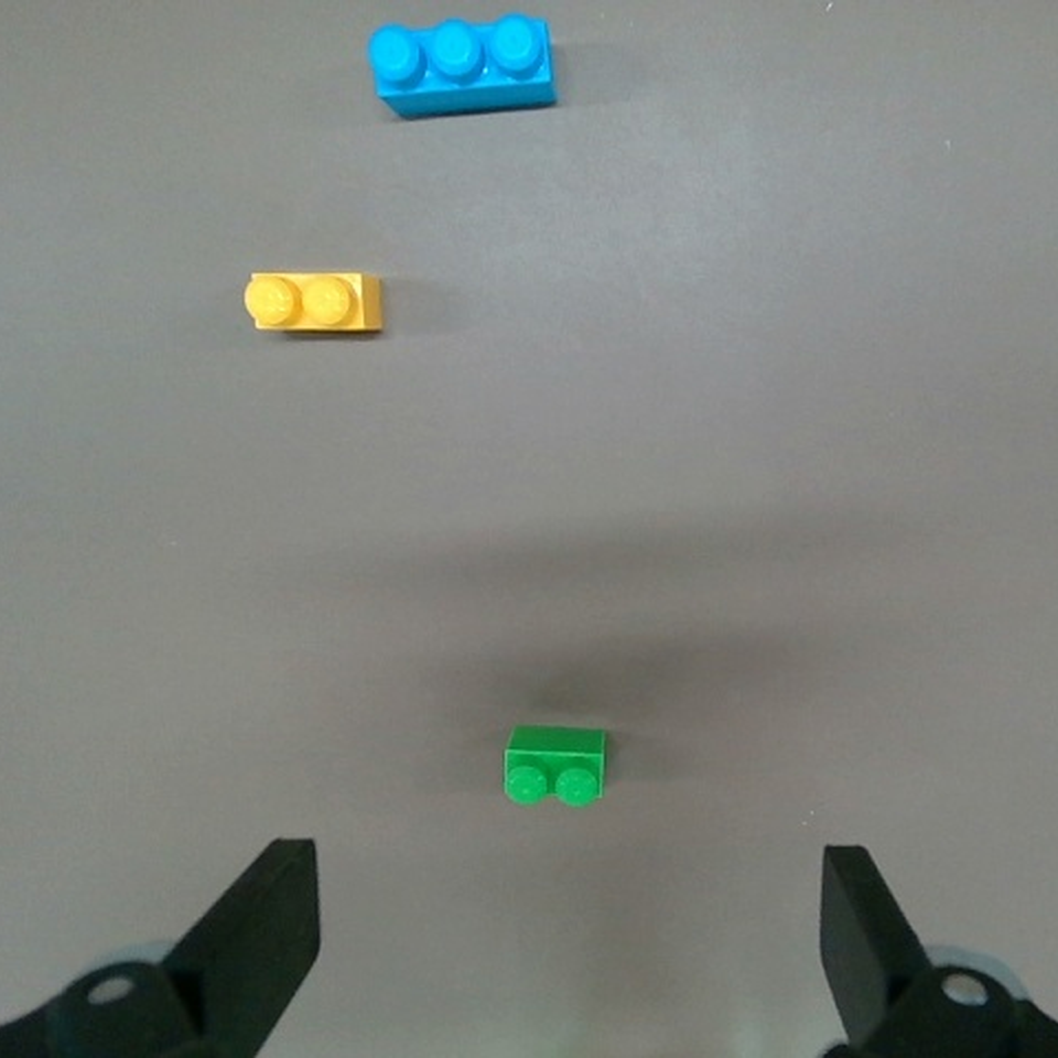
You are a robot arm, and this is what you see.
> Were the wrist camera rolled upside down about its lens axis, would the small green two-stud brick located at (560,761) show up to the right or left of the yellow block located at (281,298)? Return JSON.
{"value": "left"}
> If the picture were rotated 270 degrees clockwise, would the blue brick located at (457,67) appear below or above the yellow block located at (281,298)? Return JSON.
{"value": "above"}
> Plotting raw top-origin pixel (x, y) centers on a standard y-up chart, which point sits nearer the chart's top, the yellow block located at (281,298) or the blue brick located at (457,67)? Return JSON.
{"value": "the yellow block"}
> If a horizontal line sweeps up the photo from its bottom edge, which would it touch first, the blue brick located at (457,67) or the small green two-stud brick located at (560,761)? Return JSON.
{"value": "the small green two-stud brick"}
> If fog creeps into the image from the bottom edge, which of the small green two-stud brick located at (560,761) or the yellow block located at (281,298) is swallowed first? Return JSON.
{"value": "the small green two-stud brick"}
